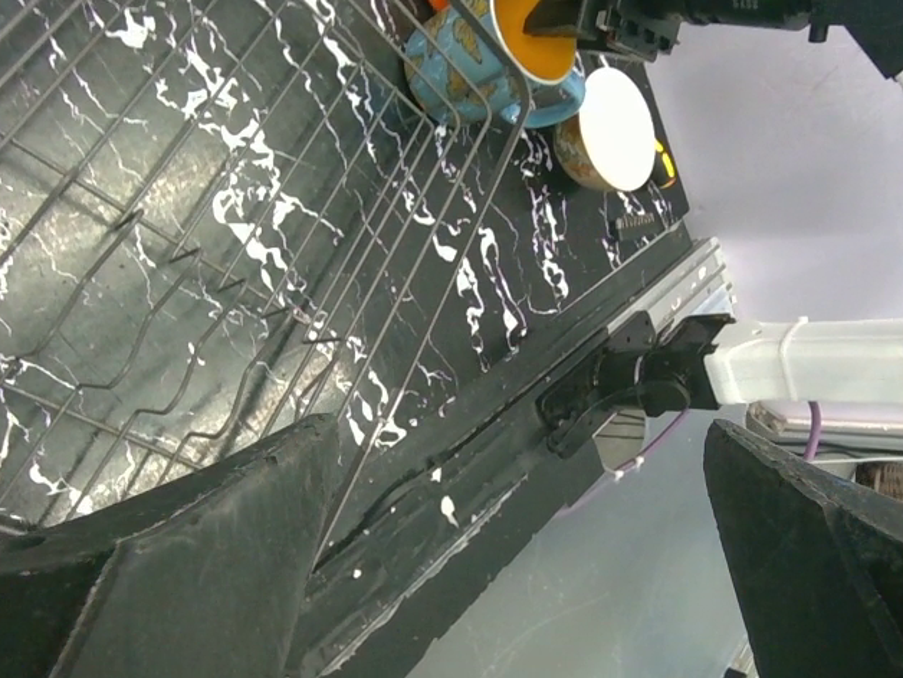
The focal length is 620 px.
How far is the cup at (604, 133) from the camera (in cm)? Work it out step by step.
Actual size: about 11.5 cm
Edge pixels: (604, 68), (604, 190)
Size in the image = 190 - 68 = 122 px
Distance from the camera = focal length * actual size / size in the image = 620 * 11.5 / 122 = 58.4 cm
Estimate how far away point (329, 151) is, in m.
0.454
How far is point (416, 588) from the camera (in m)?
0.492
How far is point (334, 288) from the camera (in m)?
0.453
